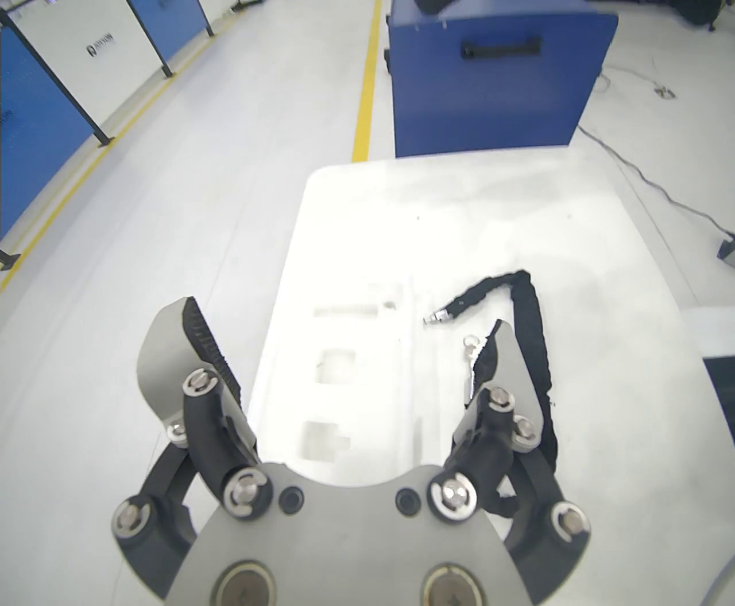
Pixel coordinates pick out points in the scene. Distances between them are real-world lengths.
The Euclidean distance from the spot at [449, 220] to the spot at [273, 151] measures 174.6 centimeters.
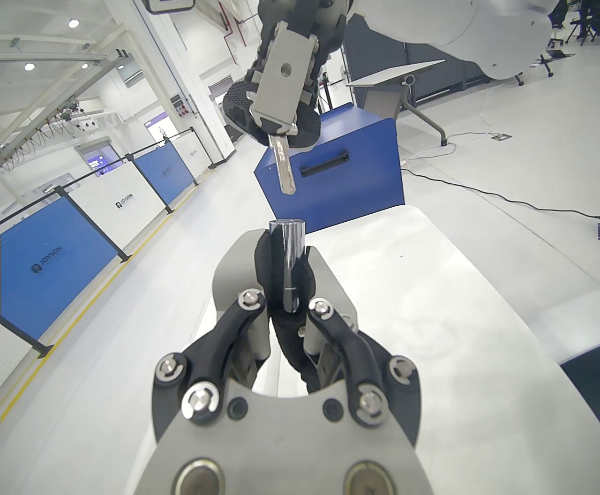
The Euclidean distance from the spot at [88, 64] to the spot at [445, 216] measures 674.1 centimeters.
